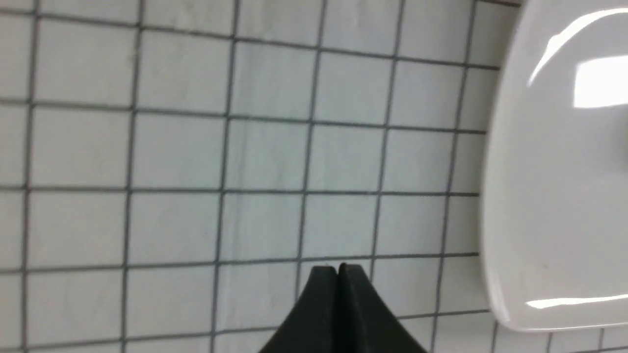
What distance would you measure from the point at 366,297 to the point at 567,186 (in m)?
0.27

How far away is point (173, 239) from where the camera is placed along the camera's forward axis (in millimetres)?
254

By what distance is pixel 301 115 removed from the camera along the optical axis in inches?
10.45

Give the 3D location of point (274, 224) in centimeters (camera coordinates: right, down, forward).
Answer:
(-2.5, 2.6, 26.9)

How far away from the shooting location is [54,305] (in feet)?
0.79

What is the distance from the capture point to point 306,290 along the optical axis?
0.323ft

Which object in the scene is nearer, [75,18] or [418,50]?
[75,18]

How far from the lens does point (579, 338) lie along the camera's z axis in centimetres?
34.3

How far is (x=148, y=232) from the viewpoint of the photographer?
0.25 meters

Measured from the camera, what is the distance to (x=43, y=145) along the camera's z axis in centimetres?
23.1

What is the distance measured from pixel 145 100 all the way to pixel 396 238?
0.571 feet

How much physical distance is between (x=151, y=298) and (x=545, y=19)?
29.6cm

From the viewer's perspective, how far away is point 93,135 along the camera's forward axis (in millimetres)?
237

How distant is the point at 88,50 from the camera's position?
0.761ft

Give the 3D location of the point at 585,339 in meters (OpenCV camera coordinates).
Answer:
(0.208, 0.122, 0.345)

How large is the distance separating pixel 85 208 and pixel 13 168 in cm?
3.9

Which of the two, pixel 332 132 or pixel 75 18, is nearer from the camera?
pixel 75 18

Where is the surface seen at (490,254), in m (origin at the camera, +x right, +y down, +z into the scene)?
(0.116, 0.048, 0.295)

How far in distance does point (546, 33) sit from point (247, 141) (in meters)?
0.20

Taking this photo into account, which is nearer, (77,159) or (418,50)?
(77,159)
